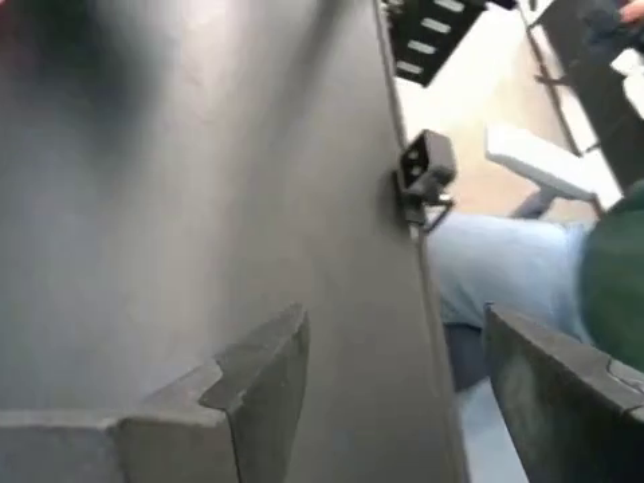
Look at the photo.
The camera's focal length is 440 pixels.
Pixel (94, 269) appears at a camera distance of 26.7 centimetres.
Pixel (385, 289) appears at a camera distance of 33.6 centimetres.
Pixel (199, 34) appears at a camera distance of 39.5 centimetres.
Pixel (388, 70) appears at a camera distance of 47.5 centimetres.
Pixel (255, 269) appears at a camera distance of 30.4 centimetres.
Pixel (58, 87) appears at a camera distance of 31.7 centimetres.
